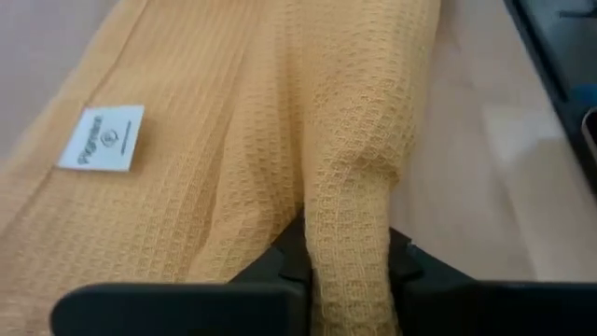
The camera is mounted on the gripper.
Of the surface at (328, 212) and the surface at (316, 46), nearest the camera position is the surface at (328, 212).
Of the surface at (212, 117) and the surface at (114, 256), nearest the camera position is the surface at (114, 256).
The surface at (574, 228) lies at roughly 0.119 meters from the camera.
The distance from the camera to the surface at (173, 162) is 0.115 meters.
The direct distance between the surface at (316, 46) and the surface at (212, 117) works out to 0.052 meters.
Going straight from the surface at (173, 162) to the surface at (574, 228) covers 0.160 meters.
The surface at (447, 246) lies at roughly 0.110 meters from the camera.
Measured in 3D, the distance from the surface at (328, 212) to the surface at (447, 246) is 0.059 meters.
